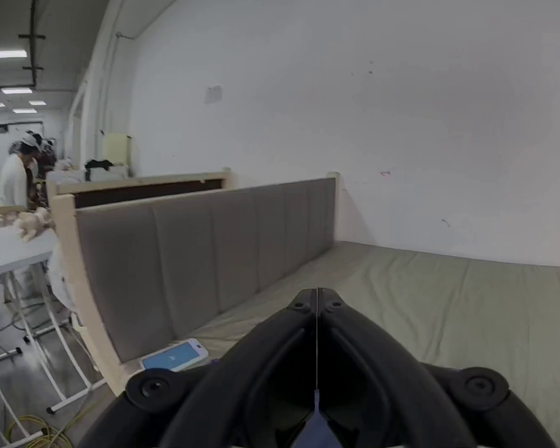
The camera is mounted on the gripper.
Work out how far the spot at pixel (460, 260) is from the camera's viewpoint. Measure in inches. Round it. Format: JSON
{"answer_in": 35}
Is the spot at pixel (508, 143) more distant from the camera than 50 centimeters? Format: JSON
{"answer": true}
